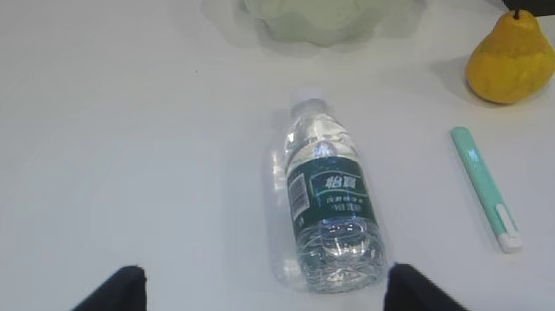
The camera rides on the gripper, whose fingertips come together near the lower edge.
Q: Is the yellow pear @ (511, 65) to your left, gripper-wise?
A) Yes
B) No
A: B) No
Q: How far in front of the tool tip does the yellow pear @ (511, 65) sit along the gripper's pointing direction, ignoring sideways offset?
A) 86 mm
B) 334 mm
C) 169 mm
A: B) 334 mm
